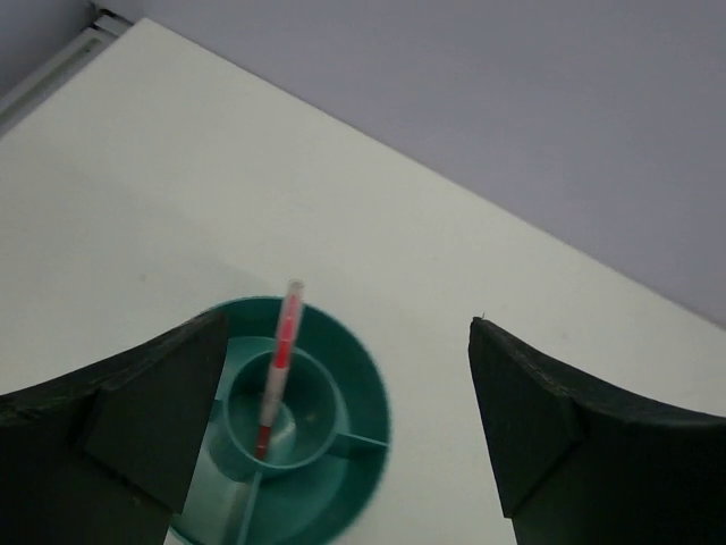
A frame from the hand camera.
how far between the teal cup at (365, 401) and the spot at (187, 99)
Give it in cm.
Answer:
Taking depth into account, the teal cup at (365, 401) and the spot at (187, 99) are 36.0 cm apart.
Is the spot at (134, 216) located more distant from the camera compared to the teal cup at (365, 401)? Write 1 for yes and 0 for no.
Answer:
1
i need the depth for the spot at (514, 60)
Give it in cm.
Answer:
The scene depth at the spot at (514, 60) is 41.8 cm.
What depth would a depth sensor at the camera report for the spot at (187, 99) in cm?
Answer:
The camera's distance to the spot at (187, 99) comes out to 45.7 cm.
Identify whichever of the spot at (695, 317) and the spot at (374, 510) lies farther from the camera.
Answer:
Of the spot at (695, 317) and the spot at (374, 510), the more distant from the viewpoint is the spot at (695, 317).
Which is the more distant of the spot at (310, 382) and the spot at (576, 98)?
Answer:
Of the spot at (310, 382) and the spot at (576, 98), the camera is farther from the spot at (576, 98).
